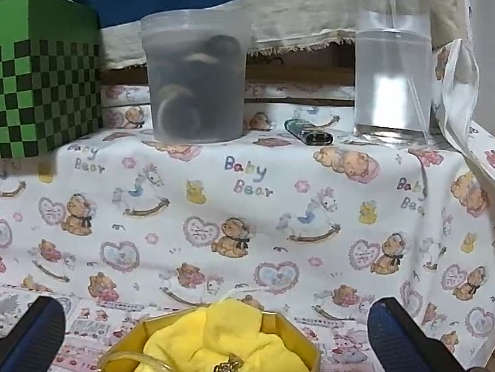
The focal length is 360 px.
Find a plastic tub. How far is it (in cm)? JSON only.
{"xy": [195, 49], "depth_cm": 25.5}
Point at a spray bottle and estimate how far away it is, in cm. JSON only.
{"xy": [394, 25], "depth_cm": 25.3}
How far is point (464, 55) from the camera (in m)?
0.233
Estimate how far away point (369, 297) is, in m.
0.275
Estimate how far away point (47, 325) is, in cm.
8.9
